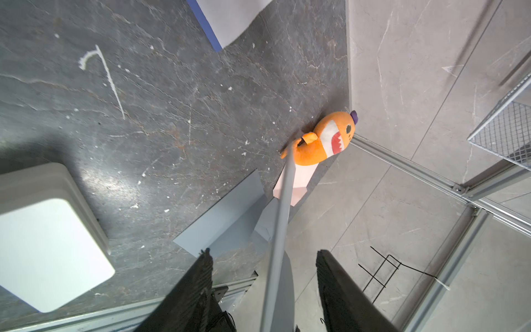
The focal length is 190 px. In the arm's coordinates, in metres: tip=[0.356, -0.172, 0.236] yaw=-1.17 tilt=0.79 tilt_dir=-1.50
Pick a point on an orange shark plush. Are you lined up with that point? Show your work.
Orange shark plush: pixel (327, 141)
Going straight down, the gripper lands at: (133, 111)
Error right in the image ≈ 0.366 m
Error up in the image ≈ -0.182 m
Image right, in the arm's axes = (cos(yaw), sin(yaw)) = (cos(-1.17), sin(-1.17)) = (0.390, -0.921)
Image up, in the arm's axes = (-sin(yaw), cos(yaw)) = (0.921, 0.390)
Move = error right · image right + error up · image up = 0.366 · (0.390, -0.921) + (-0.182) · (0.921, 0.390) = (-0.025, -0.408) m
Target = tip + move = (0.356, -0.172) + (-0.025, -0.408) = (0.331, -0.580) m
Distance to move = √((-0.025)² + (-0.408)²) = 0.409 m
Lined up (within 0.02 m)? 0.409 ≥ 0.02, so no
